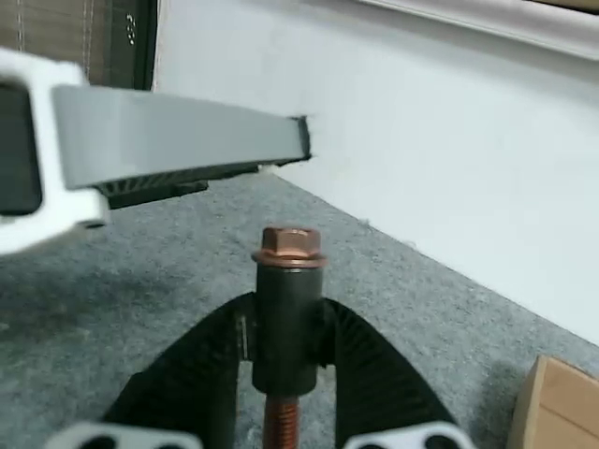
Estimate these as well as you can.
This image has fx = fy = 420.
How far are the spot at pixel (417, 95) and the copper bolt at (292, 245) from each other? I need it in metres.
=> Around 0.397 metres, point to point.
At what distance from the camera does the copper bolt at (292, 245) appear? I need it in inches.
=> 4.4 inches.
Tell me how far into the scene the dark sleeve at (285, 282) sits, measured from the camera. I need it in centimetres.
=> Its depth is about 11.2 centimetres.
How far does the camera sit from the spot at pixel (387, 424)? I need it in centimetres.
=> Somewhere near 8.0 centimetres.
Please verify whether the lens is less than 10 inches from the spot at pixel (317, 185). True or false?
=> False.
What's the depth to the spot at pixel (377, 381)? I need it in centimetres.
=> 9.1 centimetres.
